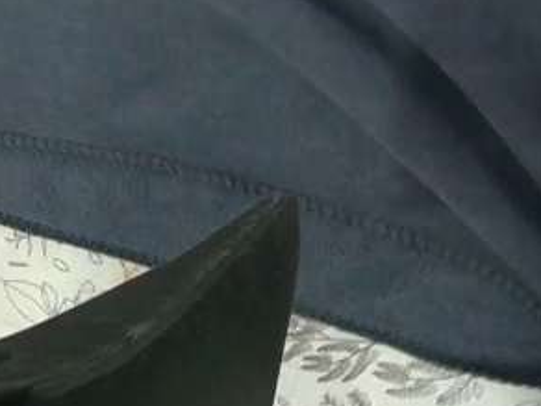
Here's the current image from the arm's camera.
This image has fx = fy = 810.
What's the range from the camera to the spot at (501, 358) (mm)?
267mm
What's the range from the camera to the spot at (147, 332) (mm)?
90mm
What's the range from the camera to the spot at (417, 329) (mm)?
278mm
What's the range from the camera to the spot at (478, 99) (mm)?
249mm
What's the range from the camera to the spot at (399, 63) (mm)?
261mm
What's the range from the camera to the spot at (99, 228) (mm)?
325mm
What depth does the camera see the spot at (100, 182) at (mm)?
321mm
